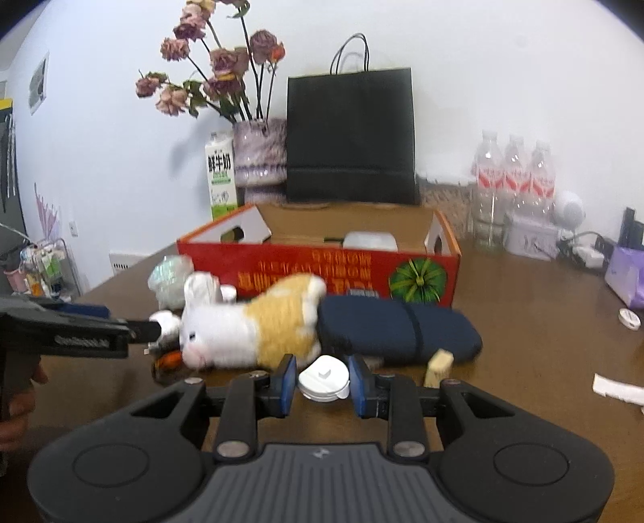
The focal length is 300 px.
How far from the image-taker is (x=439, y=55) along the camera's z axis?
18.06 inches

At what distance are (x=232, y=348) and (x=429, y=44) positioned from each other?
2.266 feet

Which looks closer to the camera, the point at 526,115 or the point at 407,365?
the point at 407,365

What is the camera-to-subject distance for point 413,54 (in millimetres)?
477

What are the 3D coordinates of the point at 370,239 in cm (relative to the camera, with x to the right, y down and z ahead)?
(5.6, -6.1, 35.2)

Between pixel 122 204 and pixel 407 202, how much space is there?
1062mm

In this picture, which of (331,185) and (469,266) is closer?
(469,266)

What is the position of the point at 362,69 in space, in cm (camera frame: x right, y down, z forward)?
(8.7, -49.3, 53.2)

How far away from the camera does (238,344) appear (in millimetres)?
219

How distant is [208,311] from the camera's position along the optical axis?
0.776 feet

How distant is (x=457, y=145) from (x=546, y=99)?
261 millimetres

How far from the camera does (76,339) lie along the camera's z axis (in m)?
0.131

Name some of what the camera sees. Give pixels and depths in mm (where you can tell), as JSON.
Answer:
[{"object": "white cap", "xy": [628, 318]}, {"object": "cork", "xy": [438, 367], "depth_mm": 193}, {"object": "purple packet", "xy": [626, 276]}, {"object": "pouch", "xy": [398, 328], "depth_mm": 222}, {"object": "plush toy", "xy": [249, 325], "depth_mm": 218}, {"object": "small white plastic case", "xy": [324, 378], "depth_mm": 124}]

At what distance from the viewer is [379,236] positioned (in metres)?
0.359

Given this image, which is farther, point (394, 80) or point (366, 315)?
point (394, 80)

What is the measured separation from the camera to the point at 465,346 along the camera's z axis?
22.3cm

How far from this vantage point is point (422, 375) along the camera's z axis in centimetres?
22.9

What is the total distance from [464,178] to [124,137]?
1.110 meters
